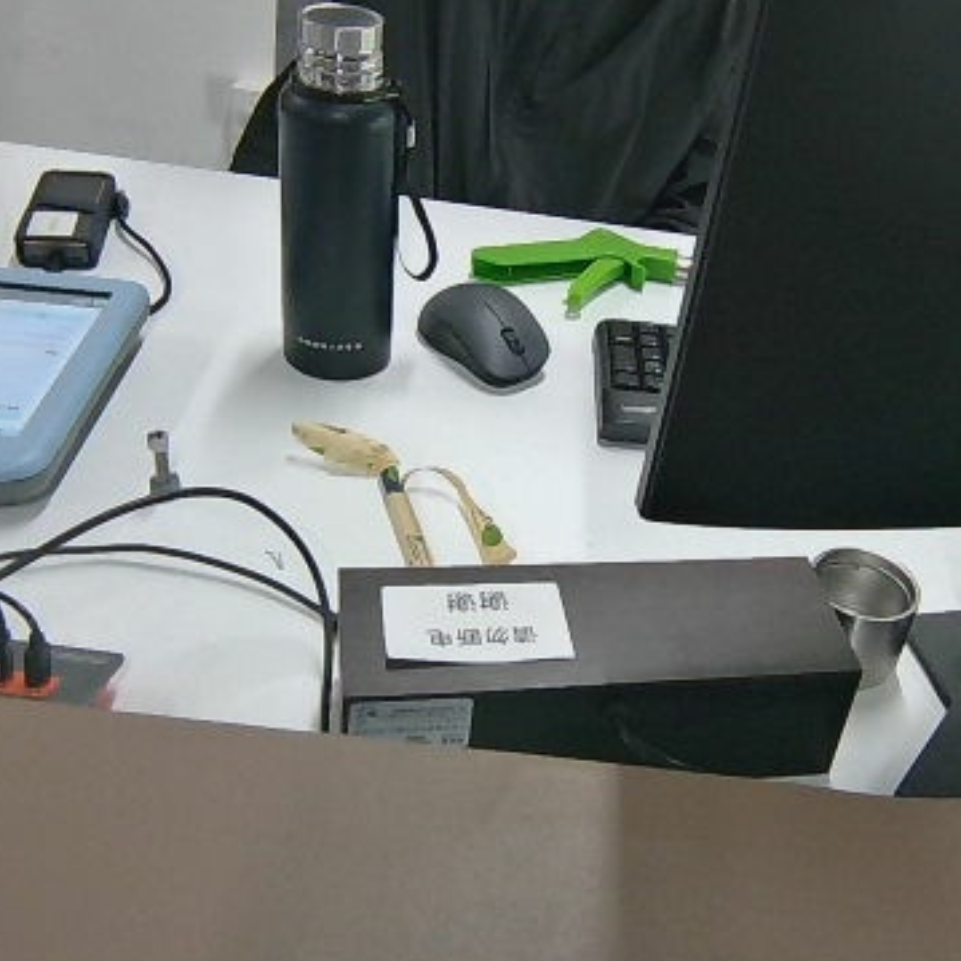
If the black keyboard at (x=633, y=352) were pushed to the right in the image, would it end up nearer the photo's centre?
=> No
From the viewpoint of someone looking out from the camera, is the black keyboard at (x=633, y=352) on their left or right?
=> Right
